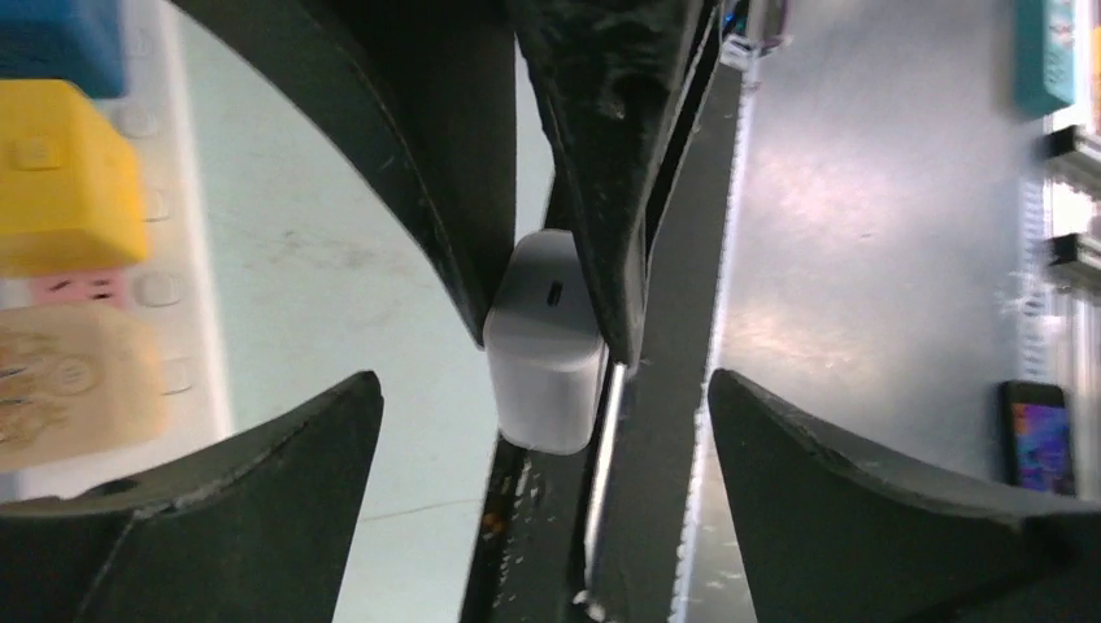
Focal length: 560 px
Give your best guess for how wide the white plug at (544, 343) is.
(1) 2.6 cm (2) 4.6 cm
(1)
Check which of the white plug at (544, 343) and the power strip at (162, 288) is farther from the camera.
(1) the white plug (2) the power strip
(2)
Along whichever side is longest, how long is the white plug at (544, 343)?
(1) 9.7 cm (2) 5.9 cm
(2)
